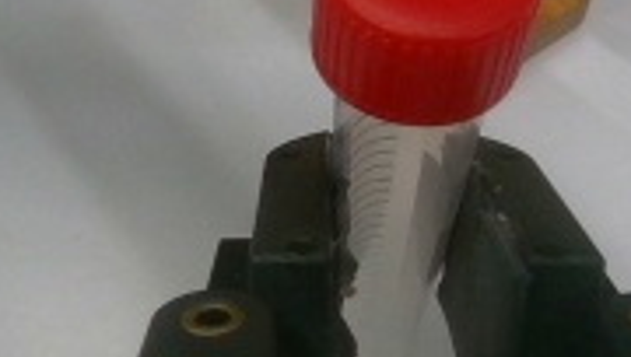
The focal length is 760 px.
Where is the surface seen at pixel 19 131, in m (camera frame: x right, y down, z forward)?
(-0.098, -0.016, 0.252)

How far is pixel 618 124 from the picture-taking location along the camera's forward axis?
0.842 feet

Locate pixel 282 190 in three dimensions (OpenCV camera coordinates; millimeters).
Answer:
(-4, 1, 88)

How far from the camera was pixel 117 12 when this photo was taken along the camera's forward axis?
0.29m

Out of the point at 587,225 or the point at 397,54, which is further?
the point at 587,225

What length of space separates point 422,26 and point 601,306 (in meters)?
0.04

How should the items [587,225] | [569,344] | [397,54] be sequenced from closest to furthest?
[397,54] < [569,344] < [587,225]

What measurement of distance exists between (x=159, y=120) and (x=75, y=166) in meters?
0.03

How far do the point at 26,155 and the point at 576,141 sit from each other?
0.18 m

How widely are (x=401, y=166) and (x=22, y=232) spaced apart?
18.7 cm

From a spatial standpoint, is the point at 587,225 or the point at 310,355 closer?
the point at 310,355

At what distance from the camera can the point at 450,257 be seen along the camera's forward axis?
0.306 feet

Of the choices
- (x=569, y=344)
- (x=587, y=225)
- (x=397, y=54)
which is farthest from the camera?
(x=587, y=225)

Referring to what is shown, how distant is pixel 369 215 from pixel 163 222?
16.3cm

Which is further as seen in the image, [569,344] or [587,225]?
[587,225]

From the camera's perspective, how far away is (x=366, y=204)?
7.7 cm

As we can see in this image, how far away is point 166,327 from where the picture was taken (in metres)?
0.07

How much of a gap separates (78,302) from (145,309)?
0.063ft

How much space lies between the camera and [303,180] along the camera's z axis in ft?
0.29

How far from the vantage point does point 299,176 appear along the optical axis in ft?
0.29

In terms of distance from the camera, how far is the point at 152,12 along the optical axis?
0.29 meters

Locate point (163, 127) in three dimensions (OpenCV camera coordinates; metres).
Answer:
(-0.051, -0.017, 0.253)

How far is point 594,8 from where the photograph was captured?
29.0 centimetres
